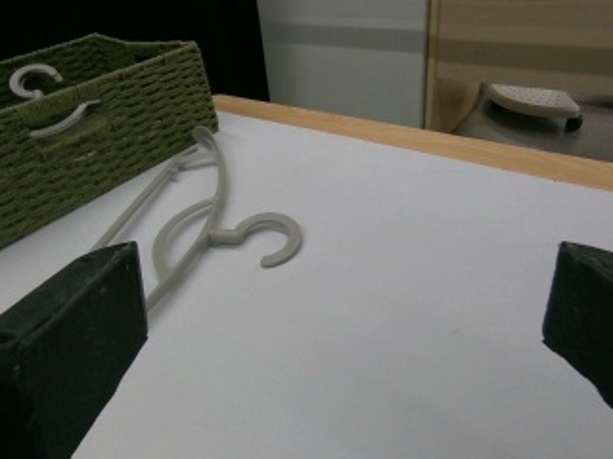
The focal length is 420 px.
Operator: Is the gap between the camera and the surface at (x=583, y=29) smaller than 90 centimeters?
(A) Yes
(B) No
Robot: (B) No
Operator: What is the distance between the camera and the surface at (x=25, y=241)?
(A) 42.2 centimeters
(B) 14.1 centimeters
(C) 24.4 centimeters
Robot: (A) 42.2 centimeters
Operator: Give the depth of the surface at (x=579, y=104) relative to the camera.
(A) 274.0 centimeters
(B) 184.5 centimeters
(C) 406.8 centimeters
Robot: (B) 184.5 centimeters
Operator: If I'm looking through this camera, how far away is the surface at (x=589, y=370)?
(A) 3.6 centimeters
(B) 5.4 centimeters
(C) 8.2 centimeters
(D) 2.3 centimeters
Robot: (C) 8.2 centimeters
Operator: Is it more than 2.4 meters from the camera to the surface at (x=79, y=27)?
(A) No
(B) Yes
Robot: (A) No
